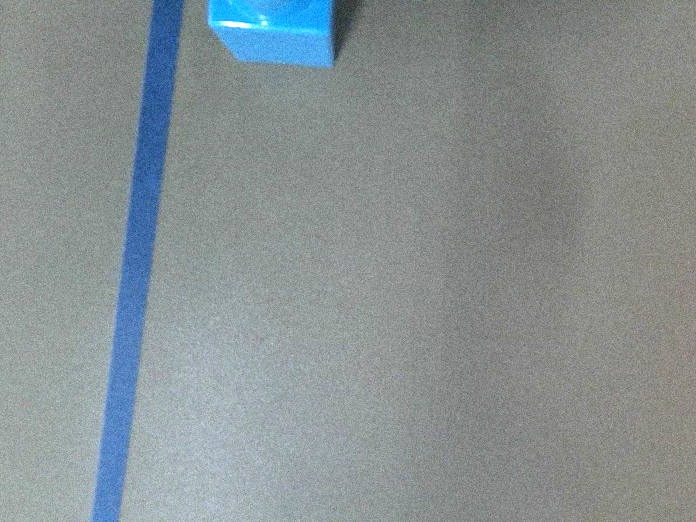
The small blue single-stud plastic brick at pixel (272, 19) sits 147 mm from the camera.
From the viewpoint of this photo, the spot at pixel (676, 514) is 199 mm away.
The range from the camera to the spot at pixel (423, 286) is 188 mm.
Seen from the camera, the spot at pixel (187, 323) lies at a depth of 190 mm.
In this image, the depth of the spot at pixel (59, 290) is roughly 188 mm.
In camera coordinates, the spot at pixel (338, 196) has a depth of 184 mm.
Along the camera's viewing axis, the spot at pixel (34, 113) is 181 mm out.
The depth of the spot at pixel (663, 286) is 188 mm.
